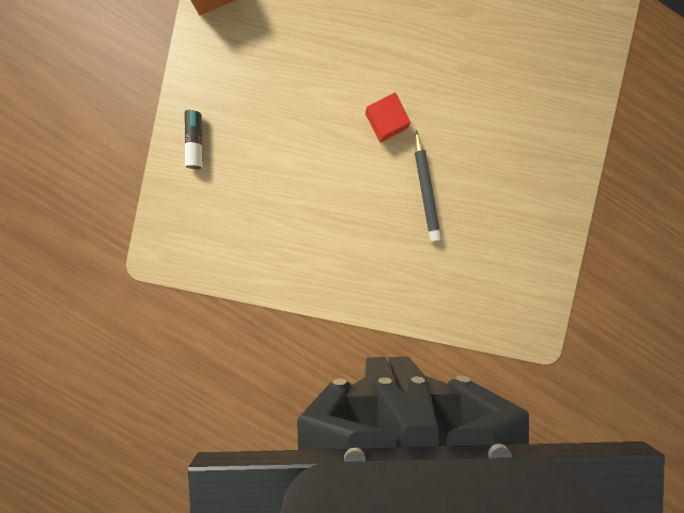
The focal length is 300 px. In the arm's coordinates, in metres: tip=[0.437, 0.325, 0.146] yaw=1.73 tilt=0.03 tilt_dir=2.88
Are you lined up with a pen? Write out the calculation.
Pen: pixel (426, 190)
Going straight down, the gripper lands at: (358, 309)
Offset right in the picture ≈ 0.065 m
Offset up in the picture ≈ 0.111 m
Picture right, in the arm's axes = (cos(yaw), sin(yaw)) = (cos(1.73), sin(1.73)) = (-0.159, 0.987)
Picture up, in the arm's axes = (-sin(yaw), cos(yaw)) = (-0.987, -0.159)
Move = offset right × picture right + offset up × picture up = 0.065 × (-0.159, 0.987) + 0.111 × (-0.987, -0.159) = (-0.120, 0.047) m
Target = tip + move = (0.437, 0.325) + (-0.120, 0.047) = (0.317, 0.372) m
Length of the move = √((-0.120)² + 0.047²) = 0.129 m
Lined up (within 0.02 m)? 0.129 ≥ 0.02, so no
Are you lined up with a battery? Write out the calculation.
Battery: pixel (192, 139)
Going straight down, the gripper lands at: (358, 309)
Offset right in the picture ≈ -0.147 m
Offset up in the picture ≈ 0.160 m
Picture right, in the arm's axes = (cos(yaw), sin(yaw)) = (cos(1.73), sin(1.73)) = (-0.159, 0.987)
Picture up, in the arm's axes = (-sin(yaw), cos(yaw)) = (-0.987, -0.159)
Move = offset right × picture right + offset up × picture up = -0.147 × (-0.159, 0.987) + 0.160 × (-0.987, -0.159) = (-0.135, -0.171) m
Target = tip + move = (0.437, 0.325) + (-0.135, -0.171) = (0.302, 0.154) m
Length of the move = √((-0.135)² + (-0.171)²) = 0.218 m
Lined up (within 0.02 m)? 0.218 ≥ 0.02, so no
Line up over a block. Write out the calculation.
Block: pixel (387, 117)
Going straight down, the gripper lands at: (358, 309)
Offset right in the picture ≈ 0.029 m
Offset up in the picture ≈ 0.178 m
Picture right, in the arm's axes = (cos(yaw), sin(yaw)) = (cos(1.73), sin(1.73)) = (-0.159, 0.987)
Picture up, in the arm's axes = (-sin(yaw), cos(yaw)) = (-0.987, -0.159)
Move = offset right × picture right + offset up × picture up = 0.029 × (-0.159, 0.987) + 0.178 × (-0.987, -0.159) = (-0.180, 0.000) m
Target = tip + move = (0.437, 0.325) + (-0.180, 0.000) = (0.257, 0.325) m
Length of the move = √((-0.180)² + 0.000²) = 0.180 m
Lined up before the move (within 0.02 m)? 0.180 ≥ 0.02, so no
